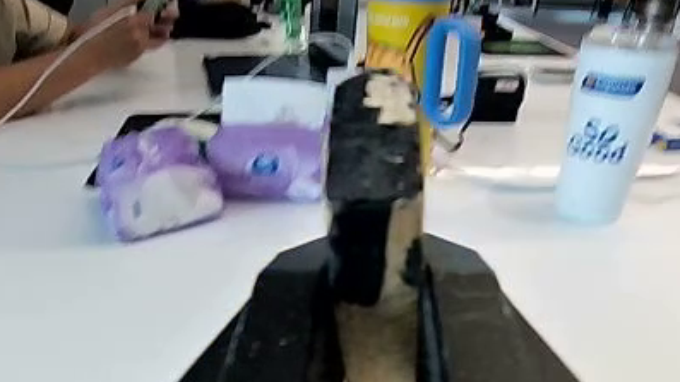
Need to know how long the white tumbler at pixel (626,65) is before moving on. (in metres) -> 0.189 metres
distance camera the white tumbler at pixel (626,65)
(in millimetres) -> 458 millimetres
